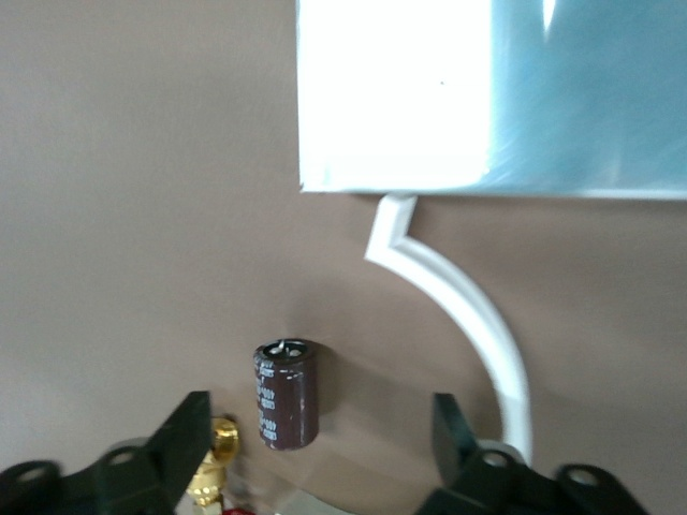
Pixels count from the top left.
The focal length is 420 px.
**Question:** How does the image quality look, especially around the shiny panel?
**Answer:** Slightly soft, with blown-out glare on the panel

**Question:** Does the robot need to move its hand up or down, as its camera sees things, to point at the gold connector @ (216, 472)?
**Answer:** down

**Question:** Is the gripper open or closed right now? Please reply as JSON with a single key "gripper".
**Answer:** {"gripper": "open"}

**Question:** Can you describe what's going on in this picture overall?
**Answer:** Two black gripper fingers reach in from the bottom edge over a plain brownish-tan surface. Between and beyond them are a dark cylindrical component with pale printing, a shiny gold fitting and a curved white strip. A large shiny silvery panel with a bright glare fills the upper right.

